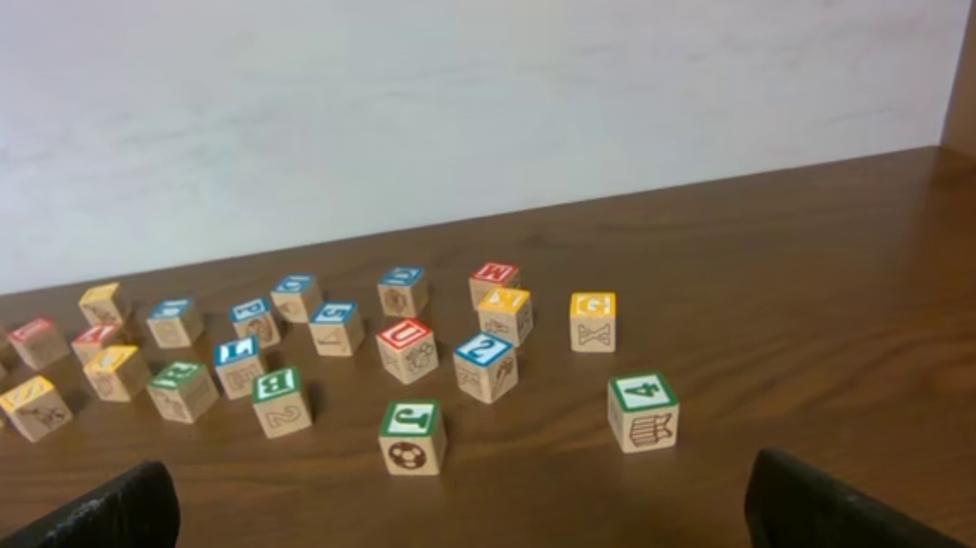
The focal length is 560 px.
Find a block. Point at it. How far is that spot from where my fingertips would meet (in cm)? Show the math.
Where the fingertips would meet: at (449, 511), depth ≈ 9.5 cm
Block: at (642, 404), depth ≈ 30.0 cm
Ahead = object depth - fingertip depth = 30.0 - 9.5 = 20.5 cm
Right of the fingertips ≈ 10.3 cm
Down from the fingertips ≈ 1.9 cm
Straight-line distance = sqrt(ahead^2 + right^2 + down^2) = sqrt(20.5^2 + 10.3^2 + 1.9^2) = 23.0 cm
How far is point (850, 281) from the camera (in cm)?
42.0
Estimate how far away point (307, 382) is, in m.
0.41
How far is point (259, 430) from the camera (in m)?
0.37
